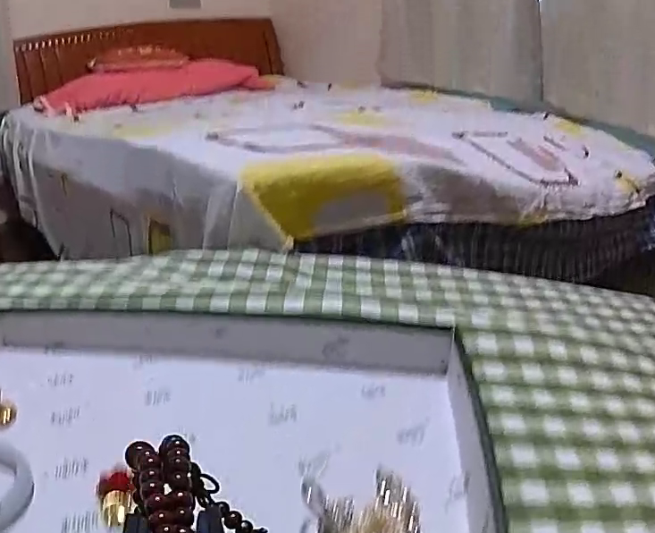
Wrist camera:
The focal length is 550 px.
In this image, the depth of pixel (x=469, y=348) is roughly 38.7 cm.
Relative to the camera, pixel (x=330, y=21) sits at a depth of 257.7 cm.
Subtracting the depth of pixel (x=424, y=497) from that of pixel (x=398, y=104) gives 139.4 cm.
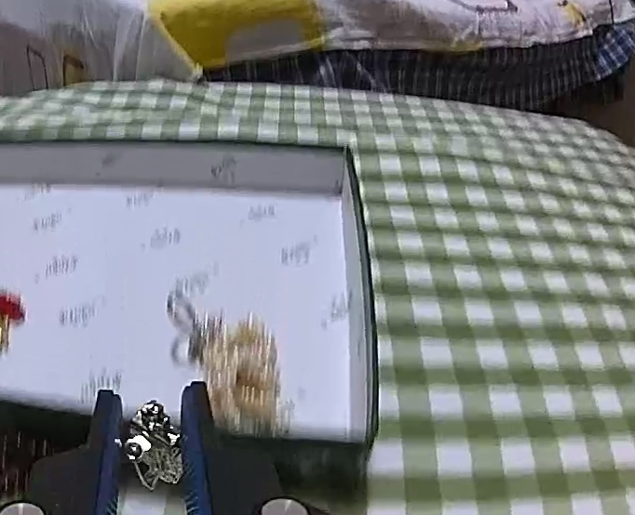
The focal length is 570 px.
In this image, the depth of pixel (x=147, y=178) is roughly 35.5 cm.
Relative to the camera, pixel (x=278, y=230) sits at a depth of 32.9 cm.
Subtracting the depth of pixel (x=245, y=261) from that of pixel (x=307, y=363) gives -5.4 cm.
